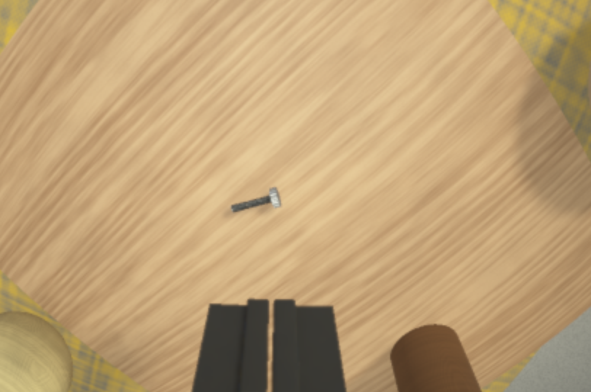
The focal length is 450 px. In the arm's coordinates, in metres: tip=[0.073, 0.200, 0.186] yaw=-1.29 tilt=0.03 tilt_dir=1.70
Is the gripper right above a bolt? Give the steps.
Bolt: at (259, 200)
Where the gripper would land: (279, 173)
Error right in the picture ≈ -0.009 m
Error up in the picture ≈ -0.012 m
Picture right, in the arm's axes = (cos(yaw), sin(yaw)) = (cos(-1.29), sin(-1.29)) = (0.277, -0.961)
Picture up, in the arm's axes = (-sin(yaw), cos(yaw)) = (0.961, 0.277)
Move = error right * picture right + error up * picture up = -0.009 * (0.277, -0.961) + (-0.012) * (0.961, 0.277) = (-0.014, 0.005) m
New position = tip + move = (0.073, 0.200) + (-0.014, 0.005) = (0.059, 0.205) m
Length of the move = sqrt((-0.014)^2 + 0.005^2) = 0.015 m
Lined up (within 0.02 m)? 0.015 < 0.02, so yes
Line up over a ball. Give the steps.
Ball: at (20, 365)
Where the gripper would land: (279, 173)
Error right in the picture ≈ -0.133 m
Error up in the picture ≈ -0.097 m
Picture right, in the arm's axes = (cos(yaw), sin(yaw)) = (cos(-1.29), sin(-1.29)) = (0.277, -0.961)
Picture up, in the arm's axes = (-sin(yaw), cos(yaw)) = (0.961, 0.277)
Move = error right * picture right + error up * picture up = -0.133 * (0.277, -0.961) + (-0.097) * (0.961, 0.277) = (-0.130, 0.101) m
New position = tip + move = (0.073, 0.200) + (-0.130, 0.101) = (-0.057, 0.301) m
Length of the move = sqrt((-0.130)^2 + 0.101^2) = 0.165 m
Lined up to begin with (within 0.02 m)? 0.165 >= 0.02, so no
